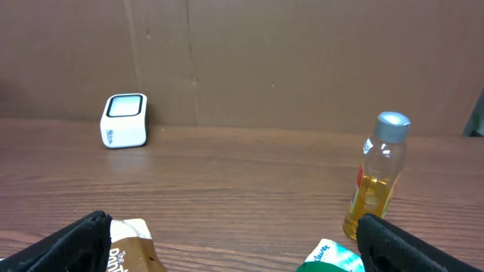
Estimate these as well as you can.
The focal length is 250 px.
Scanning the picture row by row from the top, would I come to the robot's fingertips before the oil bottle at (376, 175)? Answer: No.
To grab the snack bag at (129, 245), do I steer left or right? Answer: Confirmed: left.
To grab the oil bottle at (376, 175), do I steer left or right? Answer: Confirmed: right.
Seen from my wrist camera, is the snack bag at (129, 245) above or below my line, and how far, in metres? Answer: Nudge it 0.159 metres down.
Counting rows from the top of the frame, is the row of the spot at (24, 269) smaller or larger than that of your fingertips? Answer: The row number is larger for the spot at (24, 269).
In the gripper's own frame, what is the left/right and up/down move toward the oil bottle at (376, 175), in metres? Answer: You'd move 0.152 metres right and 0.085 metres down.
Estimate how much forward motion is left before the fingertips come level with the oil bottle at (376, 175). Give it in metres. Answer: The oil bottle at (376, 175): 0.160 metres.
